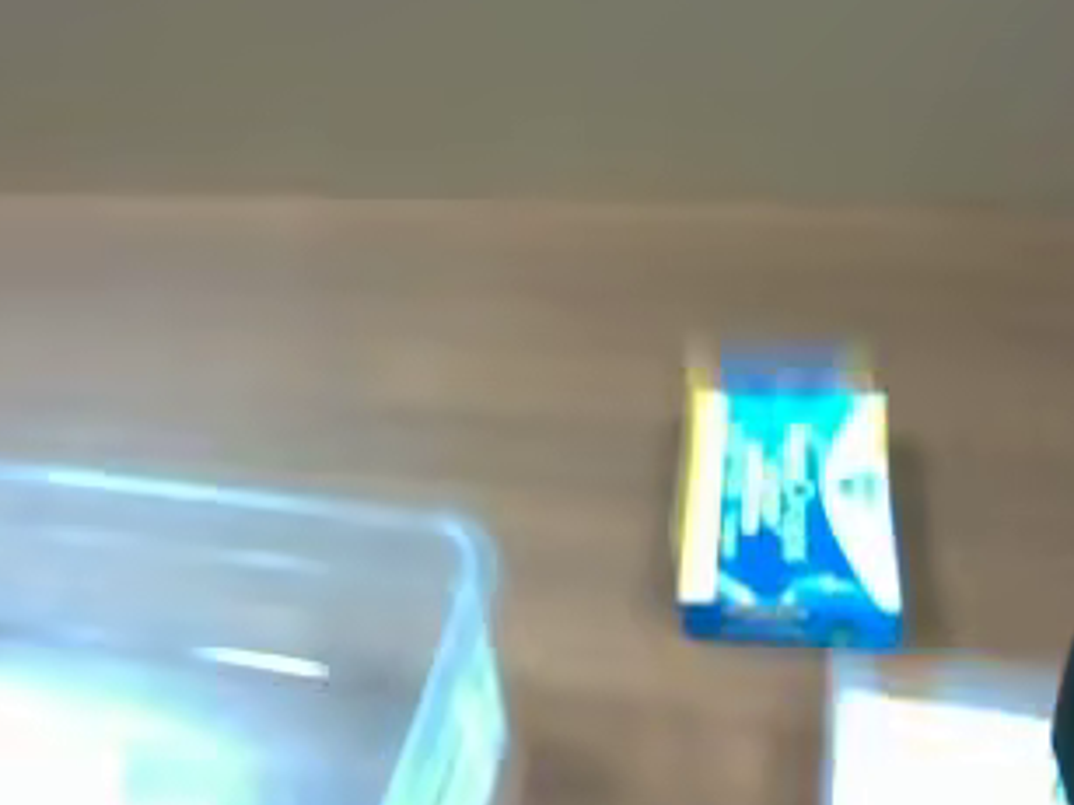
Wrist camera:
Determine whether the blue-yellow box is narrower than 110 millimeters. Yes.
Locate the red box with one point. No red box visible.
